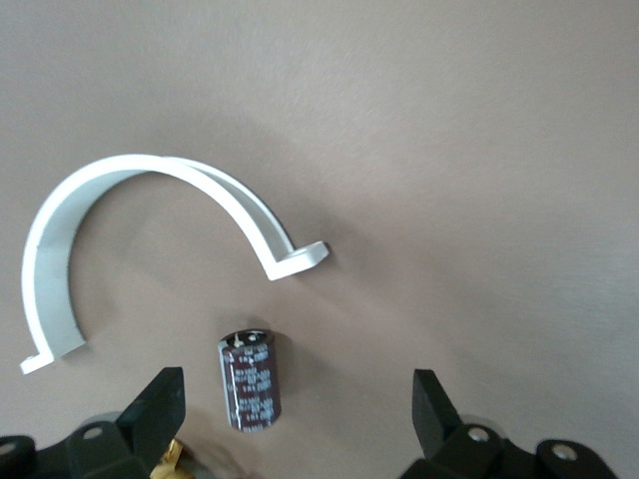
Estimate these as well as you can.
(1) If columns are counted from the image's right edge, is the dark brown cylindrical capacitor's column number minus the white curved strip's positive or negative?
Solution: negative
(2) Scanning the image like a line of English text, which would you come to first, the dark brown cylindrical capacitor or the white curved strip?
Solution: the white curved strip
